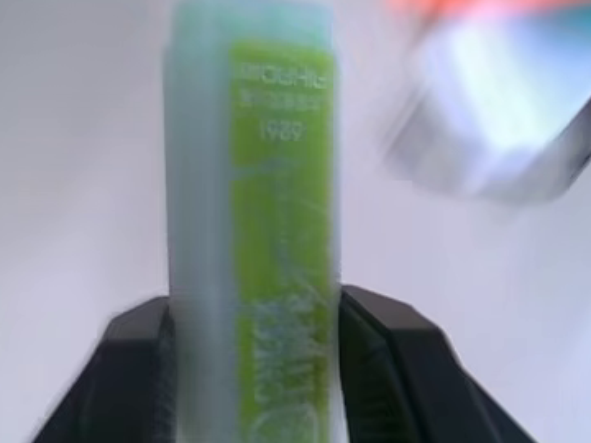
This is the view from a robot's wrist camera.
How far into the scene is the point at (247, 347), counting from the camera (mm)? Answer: 88 millimeters
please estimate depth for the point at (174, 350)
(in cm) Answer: 8.8 centimeters
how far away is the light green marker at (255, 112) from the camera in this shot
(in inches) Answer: 3.6 inches
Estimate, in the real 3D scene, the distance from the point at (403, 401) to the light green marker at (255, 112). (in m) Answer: 0.044 meters
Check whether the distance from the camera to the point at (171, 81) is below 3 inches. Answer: no
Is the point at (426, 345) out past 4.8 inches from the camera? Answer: no
